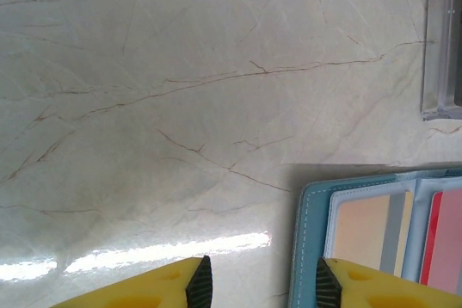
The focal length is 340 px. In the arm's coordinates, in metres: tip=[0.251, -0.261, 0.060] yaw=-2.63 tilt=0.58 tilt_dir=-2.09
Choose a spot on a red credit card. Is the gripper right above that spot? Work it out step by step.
Red credit card: pixel (458, 211)
Going straight down, the gripper lands at: (208, 223)
Error right in the image ≈ 0.146 m
Error up in the image ≈ -0.018 m, after correcting for the viewing angle (in raw pixels, the point is above the landing spot)
Image right, in the arm's axes = (cos(yaw), sin(yaw)) = (cos(-2.63), sin(-2.63)) = (-0.872, -0.490)
Image up, in the arm's axes = (-sin(yaw), cos(yaw)) = (0.490, -0.872)
Move = error right × image right + error up × image up = 0.146 × (-0.872, -0.490) + (-0.018) × (0.490, -0.872) = (-0.136, -0.056) m
New position = tip + move = (0.251, -0.261) + (-0.136, -0.056) = (0.115, -0.317) m
Length of the move = √((-0.136)² + (-0.056)²) = 0.147 m
Lined up (within 0.02 m)? 0.147 ≥ 0.02, so no
